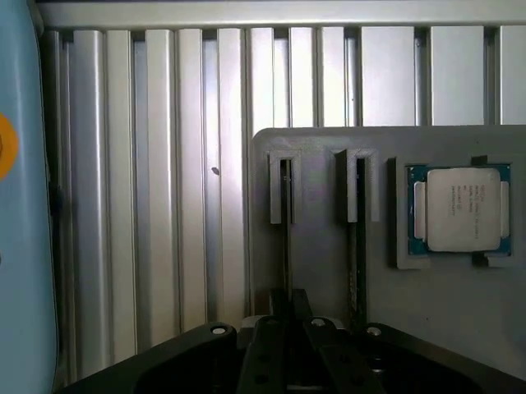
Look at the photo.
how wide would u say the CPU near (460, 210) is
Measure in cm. Approximately 5.2 centimeters.
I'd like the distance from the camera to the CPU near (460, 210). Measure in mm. I'd estimate 161 millimeters.
